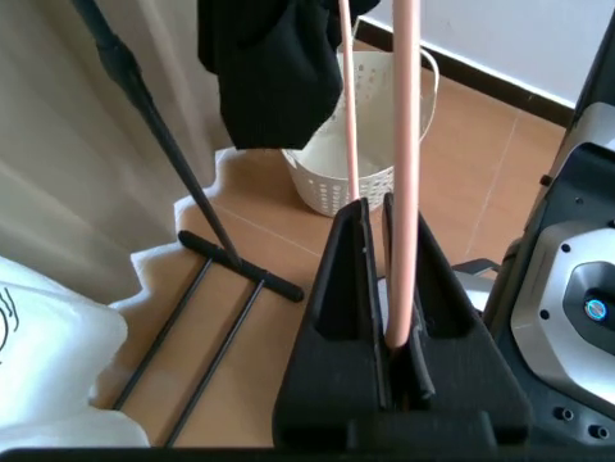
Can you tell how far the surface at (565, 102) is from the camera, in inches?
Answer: 54.5
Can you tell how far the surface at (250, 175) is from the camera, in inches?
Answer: 55.3
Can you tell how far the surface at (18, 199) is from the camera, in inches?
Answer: 28.5
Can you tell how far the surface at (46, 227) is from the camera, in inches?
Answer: 31.2
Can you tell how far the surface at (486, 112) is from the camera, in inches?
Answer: 58.9
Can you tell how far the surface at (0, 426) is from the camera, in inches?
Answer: 21.1
